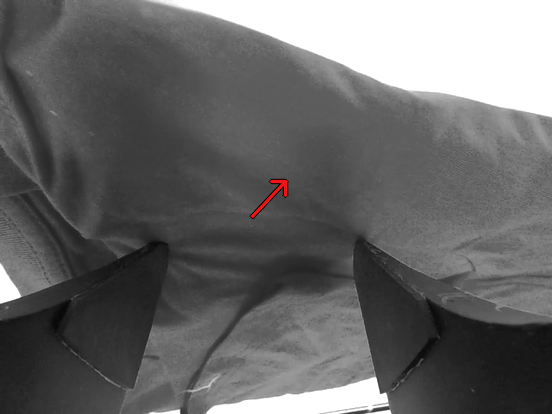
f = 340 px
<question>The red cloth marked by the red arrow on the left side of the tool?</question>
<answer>No.</answer>
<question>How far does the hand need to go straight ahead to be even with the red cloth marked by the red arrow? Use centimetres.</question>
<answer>0.8 centimeters.</answer>
